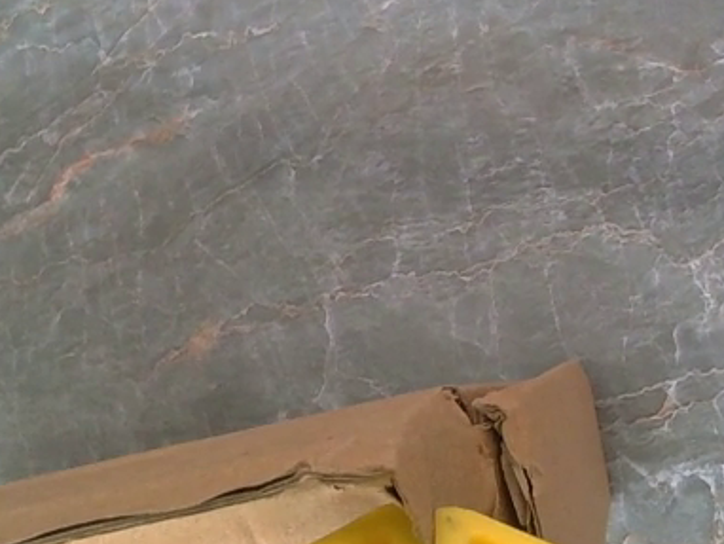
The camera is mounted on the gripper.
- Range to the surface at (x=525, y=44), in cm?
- ~29 centimetres
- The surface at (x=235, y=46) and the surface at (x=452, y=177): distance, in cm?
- ~12 centimetres
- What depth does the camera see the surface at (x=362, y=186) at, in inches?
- ~12 inches
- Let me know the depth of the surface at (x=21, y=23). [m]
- ~0.40 metres
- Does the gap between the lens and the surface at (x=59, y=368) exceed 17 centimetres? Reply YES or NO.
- YES
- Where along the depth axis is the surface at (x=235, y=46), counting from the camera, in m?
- ~0.35 metres
